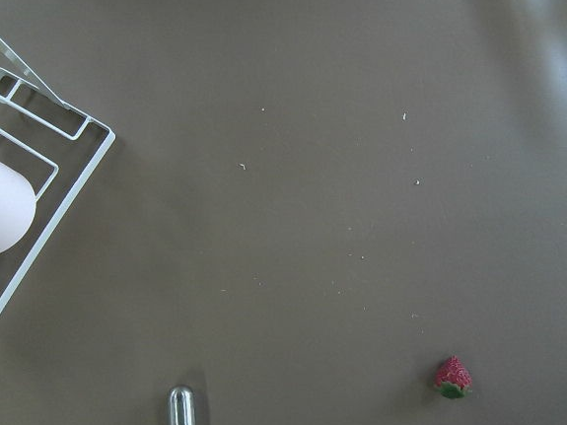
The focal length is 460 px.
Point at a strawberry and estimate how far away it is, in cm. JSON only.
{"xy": [453, 382], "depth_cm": 41.2}
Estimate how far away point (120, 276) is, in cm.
43.0
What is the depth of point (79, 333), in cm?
41.9
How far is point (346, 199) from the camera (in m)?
0.458
